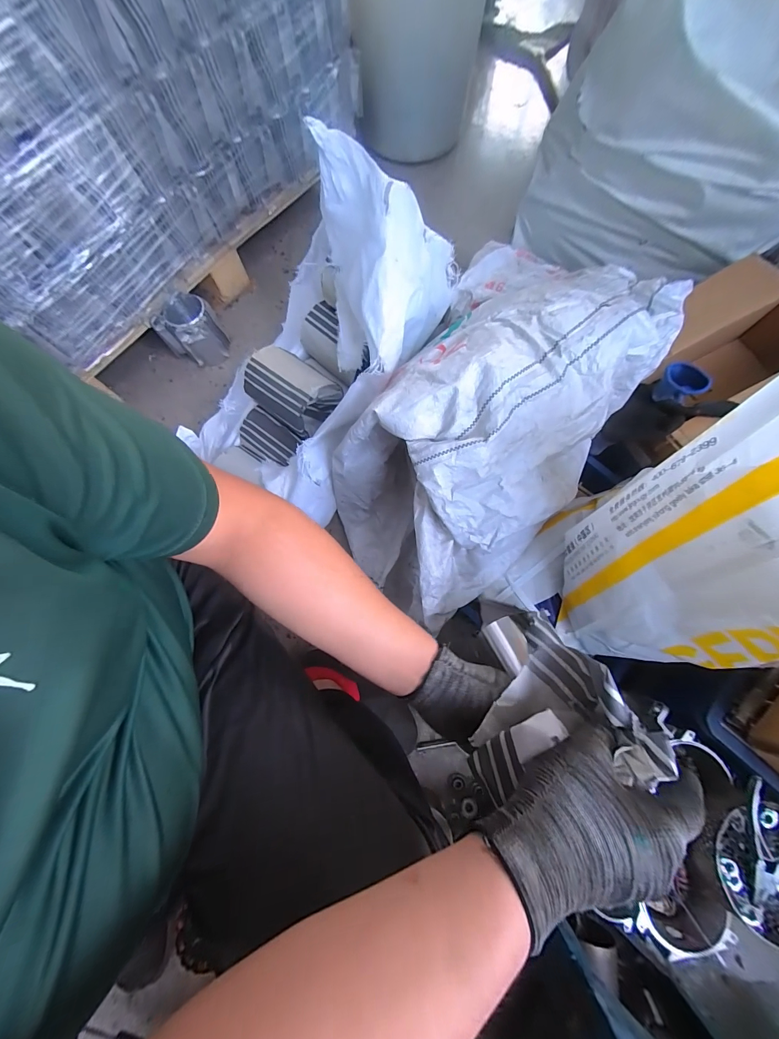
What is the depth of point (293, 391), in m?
0.67
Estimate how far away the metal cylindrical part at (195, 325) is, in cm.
90.0
